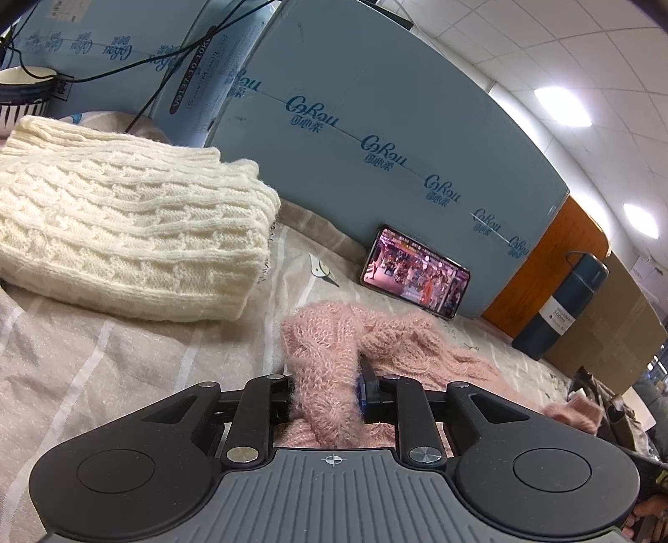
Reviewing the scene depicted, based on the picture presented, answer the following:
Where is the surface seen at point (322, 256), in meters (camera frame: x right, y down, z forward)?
(-0.015, -0.033, 0.329)

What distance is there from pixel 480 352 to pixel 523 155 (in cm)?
27.2

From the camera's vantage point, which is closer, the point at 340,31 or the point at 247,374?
the point at 247,374

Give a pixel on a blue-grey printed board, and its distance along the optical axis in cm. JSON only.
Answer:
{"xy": [376, 138], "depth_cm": 30.5}

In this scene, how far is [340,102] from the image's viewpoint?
27.8cm

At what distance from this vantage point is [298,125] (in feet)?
0.938

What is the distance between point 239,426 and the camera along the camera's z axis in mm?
71

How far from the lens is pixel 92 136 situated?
0.183 m

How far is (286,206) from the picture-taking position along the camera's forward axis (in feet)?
1.055

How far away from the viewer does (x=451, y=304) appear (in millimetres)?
414

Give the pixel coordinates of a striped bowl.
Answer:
(23, 98)

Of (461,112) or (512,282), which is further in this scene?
(512,282)

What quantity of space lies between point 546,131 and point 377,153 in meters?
4.511

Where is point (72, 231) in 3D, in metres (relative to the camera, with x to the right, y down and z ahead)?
(-0.142, -0.031, 0.122)

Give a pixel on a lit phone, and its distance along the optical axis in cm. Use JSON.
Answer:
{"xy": [416, 272], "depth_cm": 38.2}

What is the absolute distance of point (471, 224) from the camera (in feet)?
1.249

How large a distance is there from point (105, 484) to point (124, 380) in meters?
0.092

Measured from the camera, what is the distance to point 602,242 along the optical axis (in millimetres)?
409

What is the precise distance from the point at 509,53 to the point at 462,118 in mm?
3318

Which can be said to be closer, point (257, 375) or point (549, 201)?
point (257, 375)
